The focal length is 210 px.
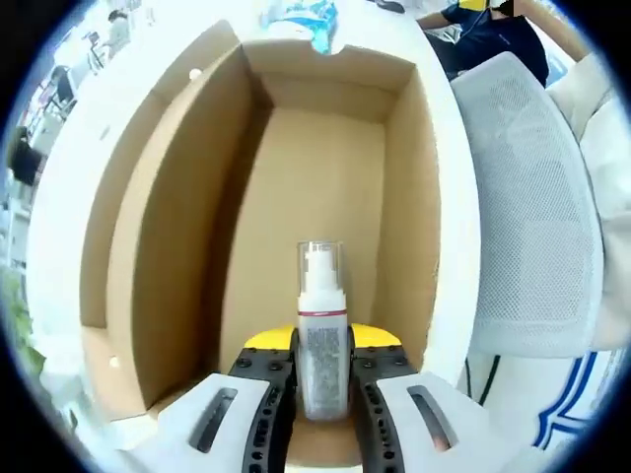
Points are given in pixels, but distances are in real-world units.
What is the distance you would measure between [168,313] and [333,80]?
0.23 metres

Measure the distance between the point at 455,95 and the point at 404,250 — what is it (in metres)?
0.34

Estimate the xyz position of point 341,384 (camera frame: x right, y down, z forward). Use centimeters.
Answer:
(1.0, 8.2, 9.2)

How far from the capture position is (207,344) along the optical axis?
148mm

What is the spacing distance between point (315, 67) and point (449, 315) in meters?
0.27

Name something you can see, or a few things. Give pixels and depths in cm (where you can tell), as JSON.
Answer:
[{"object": "brown cardboard shoe box", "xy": [177, 246], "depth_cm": 11.4}, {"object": "small white spray bottle", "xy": [320, 336], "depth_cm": 10.1}, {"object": "grey mesh chair", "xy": [522, 196]}]

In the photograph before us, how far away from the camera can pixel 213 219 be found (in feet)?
0.52

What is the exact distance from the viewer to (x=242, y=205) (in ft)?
0.57

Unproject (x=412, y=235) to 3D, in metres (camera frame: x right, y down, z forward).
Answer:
(0.055, 0.000, 0.120)

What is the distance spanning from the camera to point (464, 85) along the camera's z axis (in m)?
0.23

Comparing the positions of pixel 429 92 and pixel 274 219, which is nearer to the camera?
pixel 274 219

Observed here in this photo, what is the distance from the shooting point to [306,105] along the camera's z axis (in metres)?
0.19

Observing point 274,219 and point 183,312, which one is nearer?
point 183,312

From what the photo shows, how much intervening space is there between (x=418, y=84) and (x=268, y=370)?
200mm

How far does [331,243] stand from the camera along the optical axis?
0.12 m

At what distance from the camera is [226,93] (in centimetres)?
12.5

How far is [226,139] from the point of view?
150 millimetres

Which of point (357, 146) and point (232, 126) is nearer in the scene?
point (232, 126)
